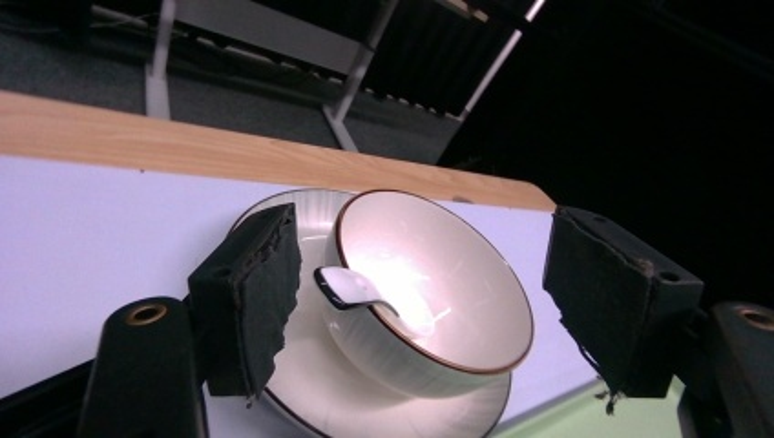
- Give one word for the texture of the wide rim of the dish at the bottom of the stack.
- Ribbed
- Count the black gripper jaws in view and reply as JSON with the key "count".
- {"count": 2}
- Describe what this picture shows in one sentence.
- A pale bowl with a brown rim holds a white and black spoon and sits tilted on a plate on a white surface, between two black gripper jaws.
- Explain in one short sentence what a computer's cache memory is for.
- Cache memory keeps frequently used data close to the processor so it can be accessed quickly.
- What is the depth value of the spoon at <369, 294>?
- About 5.8 in.
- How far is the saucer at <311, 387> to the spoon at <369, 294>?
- About 2.8 in.
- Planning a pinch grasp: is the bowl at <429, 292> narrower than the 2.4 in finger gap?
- No.
